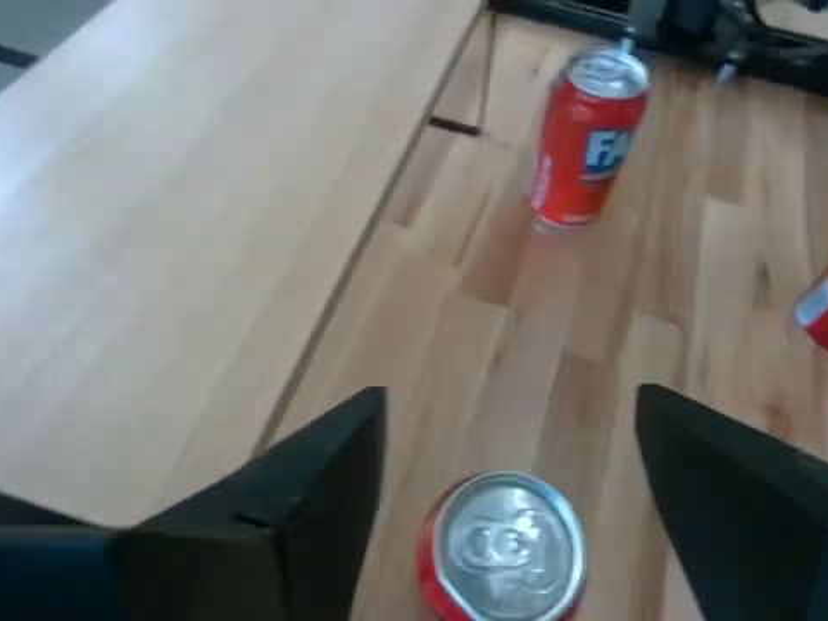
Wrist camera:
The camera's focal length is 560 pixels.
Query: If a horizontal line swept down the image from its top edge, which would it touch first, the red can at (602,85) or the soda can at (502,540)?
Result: The red can
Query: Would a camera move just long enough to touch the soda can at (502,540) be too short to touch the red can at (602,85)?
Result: Yes
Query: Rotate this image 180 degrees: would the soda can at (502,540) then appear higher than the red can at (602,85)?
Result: Yes
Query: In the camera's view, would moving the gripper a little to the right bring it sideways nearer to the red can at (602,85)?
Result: Yes
